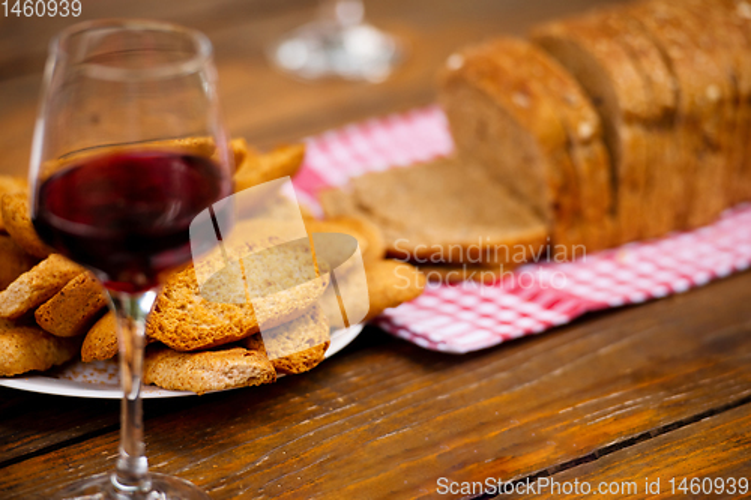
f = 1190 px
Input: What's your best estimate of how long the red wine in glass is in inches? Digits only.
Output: 2.7
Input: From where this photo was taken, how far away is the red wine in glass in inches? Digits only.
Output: 16.5
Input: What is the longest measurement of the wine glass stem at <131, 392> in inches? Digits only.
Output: 3.0
